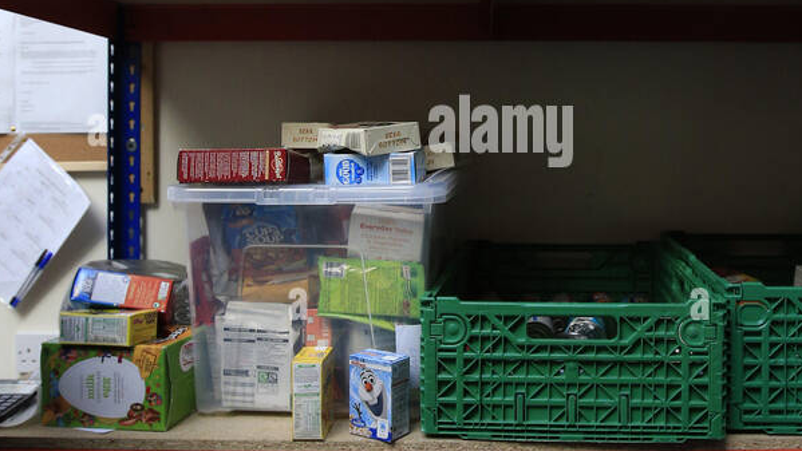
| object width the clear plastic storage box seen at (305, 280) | 0.34 metres |
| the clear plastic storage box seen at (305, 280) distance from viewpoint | 1.50 metres |
